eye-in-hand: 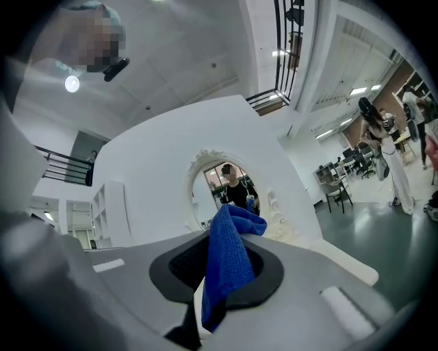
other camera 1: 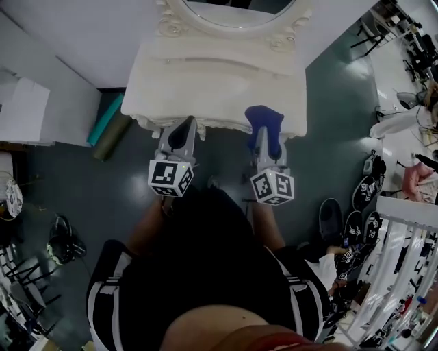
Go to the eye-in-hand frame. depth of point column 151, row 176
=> 92.1cm
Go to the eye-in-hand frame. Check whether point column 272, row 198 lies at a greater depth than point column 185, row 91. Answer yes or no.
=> No
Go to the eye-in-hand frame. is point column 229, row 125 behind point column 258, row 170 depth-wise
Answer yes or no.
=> Yes
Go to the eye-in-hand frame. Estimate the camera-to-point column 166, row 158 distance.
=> 89.2cm
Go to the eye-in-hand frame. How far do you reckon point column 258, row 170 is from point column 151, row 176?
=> 95.9cm
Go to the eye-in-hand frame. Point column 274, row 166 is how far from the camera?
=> 60.8cm
